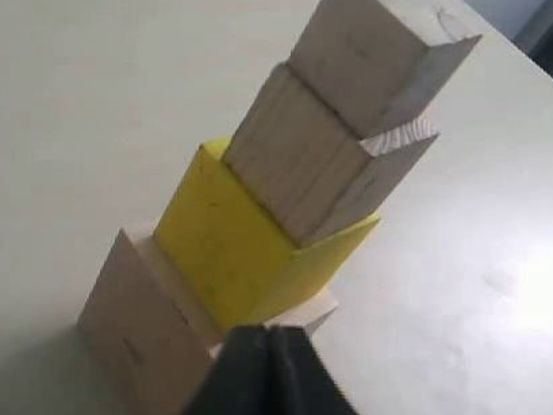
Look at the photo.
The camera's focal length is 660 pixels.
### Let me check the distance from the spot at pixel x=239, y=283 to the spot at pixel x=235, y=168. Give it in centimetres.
A straight line from the spot at pixel x=239, y=283 to the spot at pixel x=235, y=168 would be 4.6 centimetres long.

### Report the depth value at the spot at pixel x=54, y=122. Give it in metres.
From where the picture was taken, the spot at pixel x=54, y=122 is about 0.430 metres away.

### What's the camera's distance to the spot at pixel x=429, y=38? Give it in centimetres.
The spot at pixel x=429, y=38 is at a depth of 20.0 centimetres.

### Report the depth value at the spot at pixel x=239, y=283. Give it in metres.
The camera is separated from the spot at pixel x=239, y=283 by 0.264 metres.

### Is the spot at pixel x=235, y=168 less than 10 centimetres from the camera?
no

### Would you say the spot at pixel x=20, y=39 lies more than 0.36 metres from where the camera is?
yes

